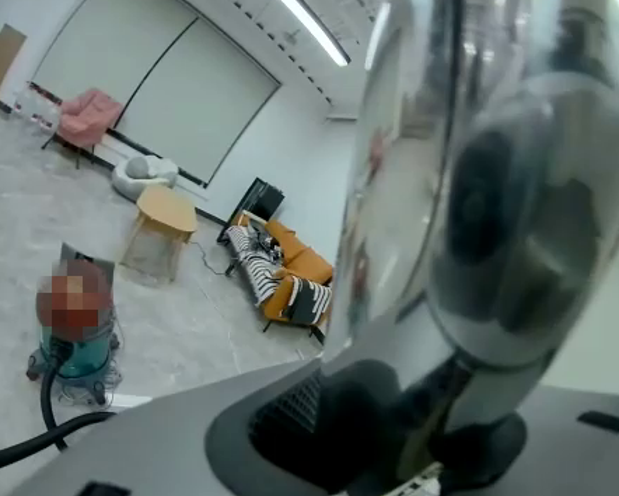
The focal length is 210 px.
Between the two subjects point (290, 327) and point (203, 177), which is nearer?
point (290, 327)

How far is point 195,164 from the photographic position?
3.245 m

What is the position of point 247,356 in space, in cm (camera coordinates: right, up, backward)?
(-45.9, -74.6, -139.8)

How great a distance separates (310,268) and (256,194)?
147.1cm

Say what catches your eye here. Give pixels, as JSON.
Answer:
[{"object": "shiny chrome wand tube", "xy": [509, 112]}, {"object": "vacuum cleaner", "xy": [76, 335]}]

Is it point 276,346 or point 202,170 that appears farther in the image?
point 202,170

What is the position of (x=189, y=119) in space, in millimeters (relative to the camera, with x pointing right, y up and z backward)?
(-1899, 1929, -2914)

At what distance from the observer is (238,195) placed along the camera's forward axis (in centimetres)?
363.0

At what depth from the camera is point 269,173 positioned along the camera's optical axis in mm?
3628

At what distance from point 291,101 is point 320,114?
0.537m

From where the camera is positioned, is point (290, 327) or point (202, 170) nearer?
point (290, 327)

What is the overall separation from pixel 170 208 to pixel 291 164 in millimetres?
2417

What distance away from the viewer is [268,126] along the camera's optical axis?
10.926 feet

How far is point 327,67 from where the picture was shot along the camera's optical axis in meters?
2.556

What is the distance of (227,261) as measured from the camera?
2.621m

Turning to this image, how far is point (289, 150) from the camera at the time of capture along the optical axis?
11.716 feet

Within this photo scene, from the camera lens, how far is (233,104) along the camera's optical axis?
3039mm

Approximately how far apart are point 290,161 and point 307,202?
3.658 feet
